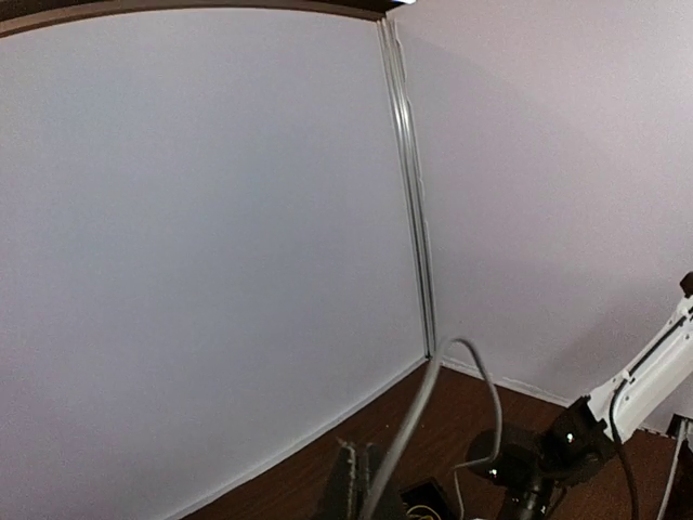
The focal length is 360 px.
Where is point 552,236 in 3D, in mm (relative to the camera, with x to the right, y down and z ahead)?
(411, -71, 684)

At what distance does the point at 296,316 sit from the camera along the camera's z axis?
2.464 feet

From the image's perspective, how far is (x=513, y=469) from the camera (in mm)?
341

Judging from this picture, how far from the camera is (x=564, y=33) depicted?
1.663 feet

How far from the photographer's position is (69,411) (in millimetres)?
463

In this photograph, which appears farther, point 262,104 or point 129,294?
point 262,104

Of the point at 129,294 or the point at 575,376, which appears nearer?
the point at 129,294

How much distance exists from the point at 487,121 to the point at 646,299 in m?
0.496

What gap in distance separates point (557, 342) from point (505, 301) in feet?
0.531

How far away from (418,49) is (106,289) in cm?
83.6

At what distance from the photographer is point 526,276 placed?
0.763 meters

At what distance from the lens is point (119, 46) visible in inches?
17.28

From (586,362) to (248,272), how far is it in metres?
0.750

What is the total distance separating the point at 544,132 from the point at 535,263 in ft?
0.927

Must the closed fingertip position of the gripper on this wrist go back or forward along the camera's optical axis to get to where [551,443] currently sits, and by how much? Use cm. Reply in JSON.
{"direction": "forward", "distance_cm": 25.4}

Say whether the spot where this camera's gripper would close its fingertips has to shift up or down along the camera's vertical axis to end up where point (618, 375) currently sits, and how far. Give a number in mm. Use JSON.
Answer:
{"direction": "down", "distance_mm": 67}

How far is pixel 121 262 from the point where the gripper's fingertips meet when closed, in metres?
0.574

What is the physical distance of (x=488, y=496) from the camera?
54.4cm

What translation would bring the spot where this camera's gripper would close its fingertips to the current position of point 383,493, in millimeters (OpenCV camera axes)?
(5, -6, -26)

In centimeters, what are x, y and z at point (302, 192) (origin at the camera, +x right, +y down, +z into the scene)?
(-10.7, -15.9, 72.3)

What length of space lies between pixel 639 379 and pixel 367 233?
2.128 feet

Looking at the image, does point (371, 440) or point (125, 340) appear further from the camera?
point (371, 440)

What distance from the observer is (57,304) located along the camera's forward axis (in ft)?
1.465

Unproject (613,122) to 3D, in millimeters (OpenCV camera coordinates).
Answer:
(467, -267, 510)

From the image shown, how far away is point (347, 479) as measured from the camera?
0.073 m

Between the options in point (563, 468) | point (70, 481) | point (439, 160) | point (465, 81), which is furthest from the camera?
point (439, 160)

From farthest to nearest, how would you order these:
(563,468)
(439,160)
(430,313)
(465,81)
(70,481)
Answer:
(430,313), (439,160), (465,81), (70,481), (563,468)
